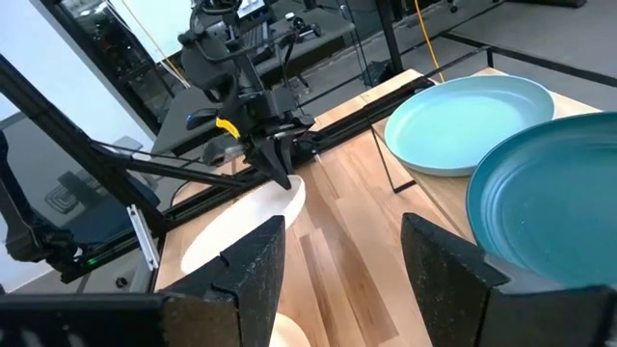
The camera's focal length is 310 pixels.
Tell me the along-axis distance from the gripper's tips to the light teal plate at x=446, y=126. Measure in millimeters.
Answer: Roughly 308 mm.
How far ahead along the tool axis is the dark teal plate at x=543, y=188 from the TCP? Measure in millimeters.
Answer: Approx. 162 mm.
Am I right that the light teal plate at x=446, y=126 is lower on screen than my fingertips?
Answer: No.
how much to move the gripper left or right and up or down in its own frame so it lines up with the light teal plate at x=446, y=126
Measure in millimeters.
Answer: You'd move 162 mm to the right and 28 mm down.
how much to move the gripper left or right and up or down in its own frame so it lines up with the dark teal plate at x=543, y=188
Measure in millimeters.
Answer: In the end effector's frame, pointing the fingers straight at the dark teal plate at x=543, y=188 calls for a shift of 196 mm to the right and 54 mm down.
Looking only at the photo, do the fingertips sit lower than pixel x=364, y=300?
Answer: No.
